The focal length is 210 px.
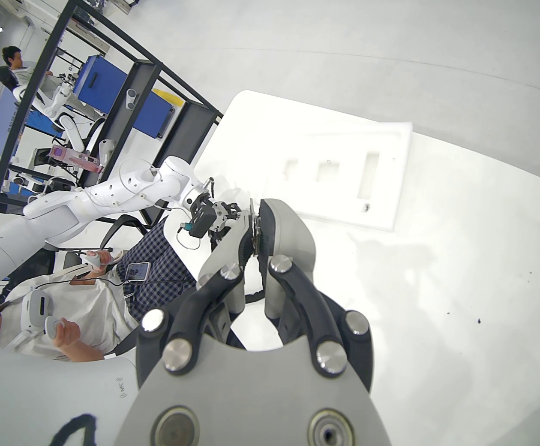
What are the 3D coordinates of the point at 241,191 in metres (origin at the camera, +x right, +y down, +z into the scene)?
(-0.088, -0.094, 0.597)

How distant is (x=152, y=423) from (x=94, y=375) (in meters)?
0.503

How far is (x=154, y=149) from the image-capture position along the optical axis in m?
1.980

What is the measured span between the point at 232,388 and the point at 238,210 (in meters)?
0.470

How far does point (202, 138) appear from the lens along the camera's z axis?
3.481 feet

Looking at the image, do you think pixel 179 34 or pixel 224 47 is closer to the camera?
pixel 224 47

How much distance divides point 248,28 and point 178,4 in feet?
6.763

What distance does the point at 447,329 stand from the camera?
327 millimetres

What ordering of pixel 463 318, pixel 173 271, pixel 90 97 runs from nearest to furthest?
pixel 463 318
pixel 173 271
pixel 90 97

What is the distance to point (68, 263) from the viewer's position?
5.391 feet

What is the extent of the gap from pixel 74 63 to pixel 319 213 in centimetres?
466.6

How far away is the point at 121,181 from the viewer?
45.9 centimetres

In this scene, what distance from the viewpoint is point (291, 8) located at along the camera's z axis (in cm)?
151.3

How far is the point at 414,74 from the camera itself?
0.988 metres

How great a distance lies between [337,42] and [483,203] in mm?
1484

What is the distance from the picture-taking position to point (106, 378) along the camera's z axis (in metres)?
0.364

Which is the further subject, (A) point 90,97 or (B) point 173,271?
(A) point 90,97

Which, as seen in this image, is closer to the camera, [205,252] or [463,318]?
[463,318]

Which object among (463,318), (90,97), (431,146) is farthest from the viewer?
(90,97)

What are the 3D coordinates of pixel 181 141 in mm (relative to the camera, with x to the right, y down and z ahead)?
(-533, -486, 1169)

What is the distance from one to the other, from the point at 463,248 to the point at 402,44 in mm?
1326

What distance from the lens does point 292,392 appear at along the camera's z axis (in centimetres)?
5.3

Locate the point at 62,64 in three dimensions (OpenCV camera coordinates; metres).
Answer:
(-3.264, -2.480, 2.669)
